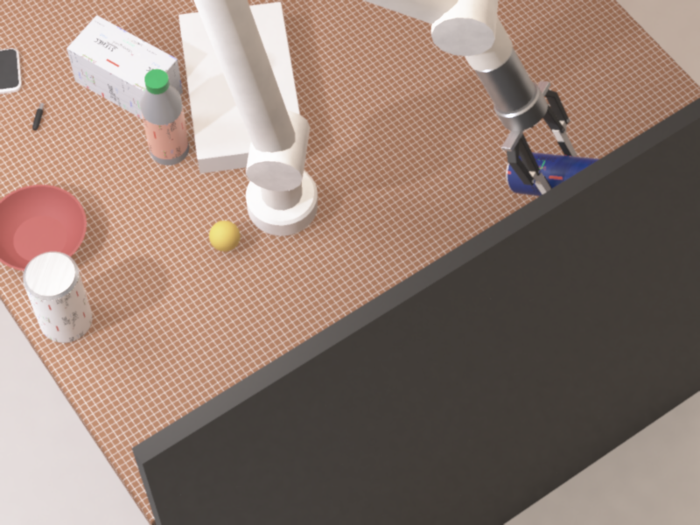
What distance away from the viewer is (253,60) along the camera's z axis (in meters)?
1.802

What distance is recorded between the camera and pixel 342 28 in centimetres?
225.0

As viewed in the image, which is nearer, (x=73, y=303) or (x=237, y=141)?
(x=73, y=303)

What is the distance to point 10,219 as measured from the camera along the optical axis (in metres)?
2.088

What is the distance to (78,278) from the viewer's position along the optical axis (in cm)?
192.7

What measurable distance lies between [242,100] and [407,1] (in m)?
0.243

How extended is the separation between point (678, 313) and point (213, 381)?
692mm

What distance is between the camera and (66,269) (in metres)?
1.927

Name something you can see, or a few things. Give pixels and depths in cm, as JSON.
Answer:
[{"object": "bowl", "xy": [39, 224], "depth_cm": 209.4}, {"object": "box", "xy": [118, 64], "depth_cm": 212.8}]

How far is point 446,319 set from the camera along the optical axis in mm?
1750

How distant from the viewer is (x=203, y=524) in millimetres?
1778

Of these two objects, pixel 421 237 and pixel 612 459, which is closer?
pixel 421 237

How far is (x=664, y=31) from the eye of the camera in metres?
3.055

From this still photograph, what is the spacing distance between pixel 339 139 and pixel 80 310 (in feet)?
1.412

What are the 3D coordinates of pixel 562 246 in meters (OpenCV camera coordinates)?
(0.235, -0.018, 1.792)

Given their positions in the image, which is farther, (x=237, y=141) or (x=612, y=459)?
(x=612, y=459)

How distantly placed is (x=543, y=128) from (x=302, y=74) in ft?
1.104

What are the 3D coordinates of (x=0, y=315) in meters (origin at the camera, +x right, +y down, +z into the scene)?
(-0.598, 0.091, 2.771)
